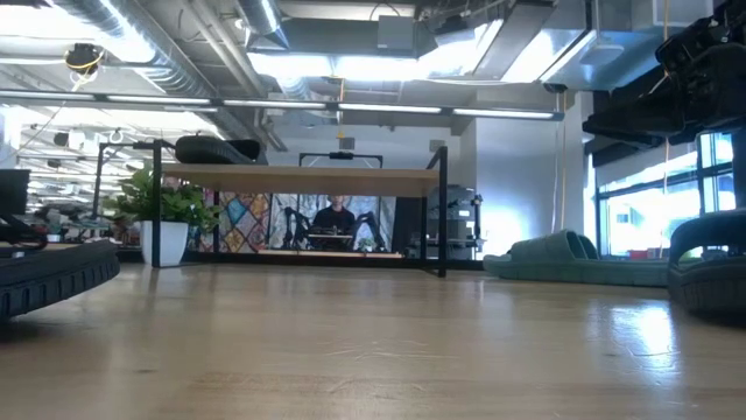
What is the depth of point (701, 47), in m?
0.371
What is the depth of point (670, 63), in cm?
41.2
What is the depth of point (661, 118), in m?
0.375
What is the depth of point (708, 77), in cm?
36.8
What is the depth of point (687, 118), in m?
0.355
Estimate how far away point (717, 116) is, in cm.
31.6
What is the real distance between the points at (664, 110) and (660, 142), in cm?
8.9
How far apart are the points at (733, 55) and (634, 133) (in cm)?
12.1
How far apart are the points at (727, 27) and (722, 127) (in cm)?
9.3
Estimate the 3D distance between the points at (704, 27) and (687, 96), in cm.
6.8
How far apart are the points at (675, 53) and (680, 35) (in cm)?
2.3
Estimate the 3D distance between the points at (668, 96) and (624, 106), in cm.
3.6
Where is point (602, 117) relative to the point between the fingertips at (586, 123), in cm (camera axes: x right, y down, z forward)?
0.4, -0.1, -2.0
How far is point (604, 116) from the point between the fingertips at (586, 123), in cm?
2.3
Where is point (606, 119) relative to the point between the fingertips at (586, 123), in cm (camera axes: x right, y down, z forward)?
0.8, 0.2, -2.3
